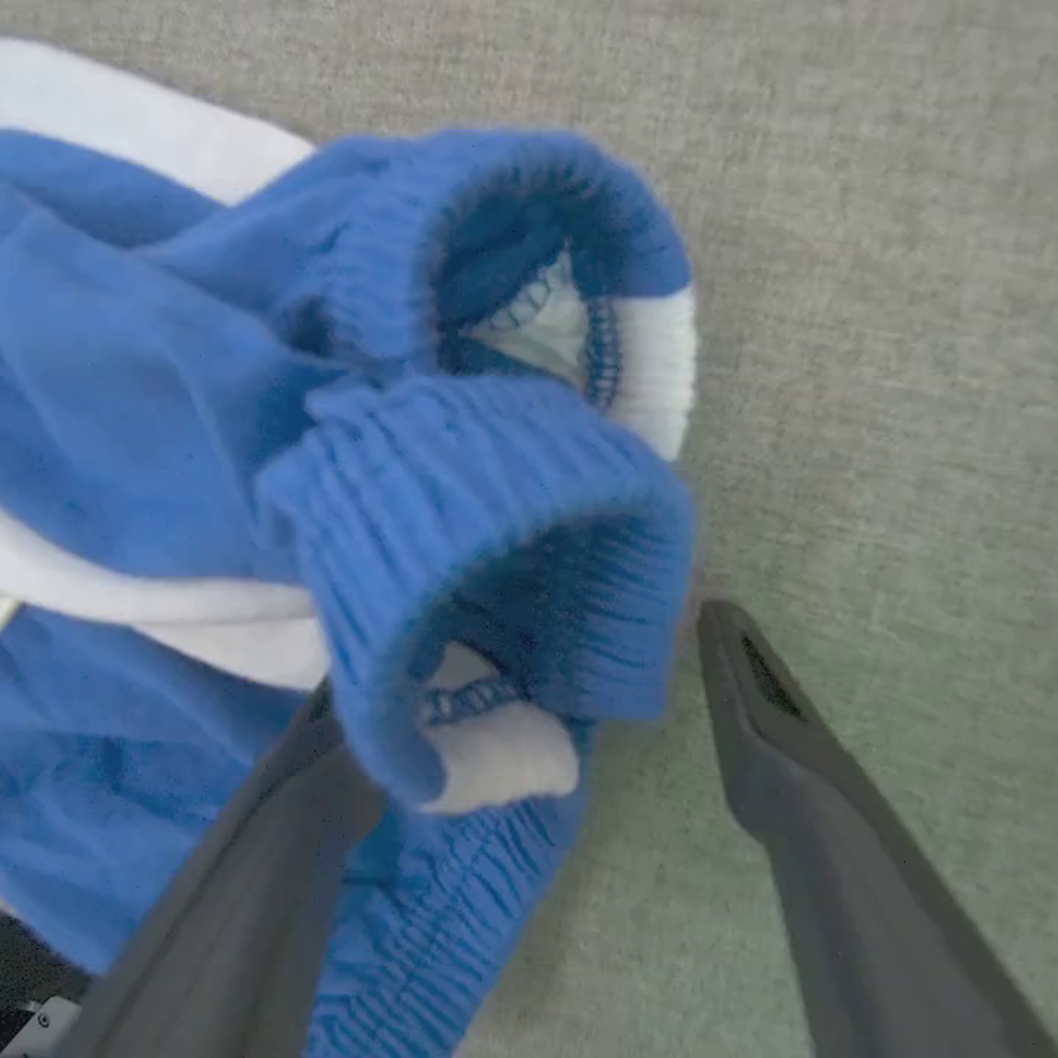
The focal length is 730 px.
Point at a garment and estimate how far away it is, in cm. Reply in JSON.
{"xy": [359, 350], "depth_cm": 7.2}
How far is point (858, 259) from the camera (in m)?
0.097
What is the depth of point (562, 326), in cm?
9.0
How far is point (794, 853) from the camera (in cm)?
7.5
